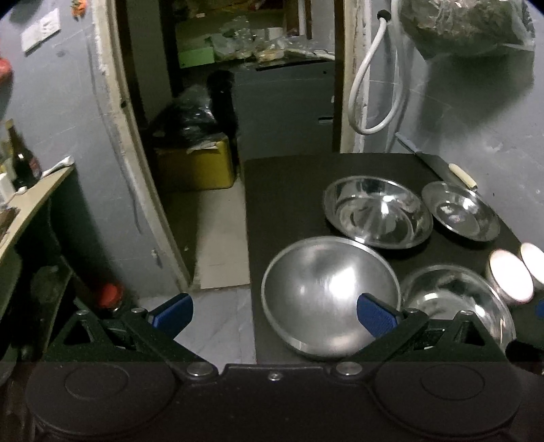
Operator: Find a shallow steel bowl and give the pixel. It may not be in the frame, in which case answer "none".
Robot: (452,296)
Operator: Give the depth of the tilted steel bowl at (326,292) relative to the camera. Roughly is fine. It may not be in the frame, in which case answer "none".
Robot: I'd say 10 inches.
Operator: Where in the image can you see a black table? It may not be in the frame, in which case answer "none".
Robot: (279,204)
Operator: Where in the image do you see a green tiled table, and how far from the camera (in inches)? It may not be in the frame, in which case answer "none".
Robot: none
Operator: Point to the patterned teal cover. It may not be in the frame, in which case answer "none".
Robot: none
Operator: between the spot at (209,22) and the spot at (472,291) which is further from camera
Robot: The spot at (209,22) is further.
